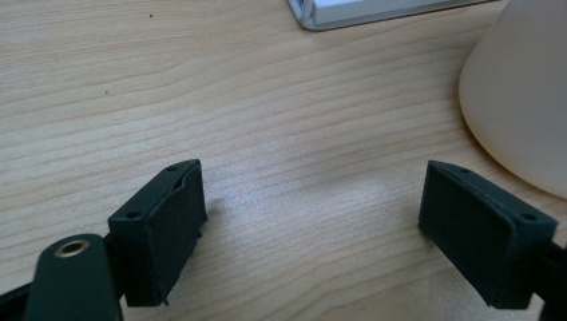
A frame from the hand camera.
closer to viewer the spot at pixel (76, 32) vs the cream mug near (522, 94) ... The cream mug near (522, 94)
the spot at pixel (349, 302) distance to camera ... 9 centimeters
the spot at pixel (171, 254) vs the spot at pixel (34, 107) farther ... The spot at pixel (34, 107)
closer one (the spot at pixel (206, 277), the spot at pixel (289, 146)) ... The spot at pixel (206, 277)
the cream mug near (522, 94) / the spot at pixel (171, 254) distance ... 12 centimeters
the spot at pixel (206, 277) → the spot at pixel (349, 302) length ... 5 centimeters
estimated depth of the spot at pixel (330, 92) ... 13 centimeters
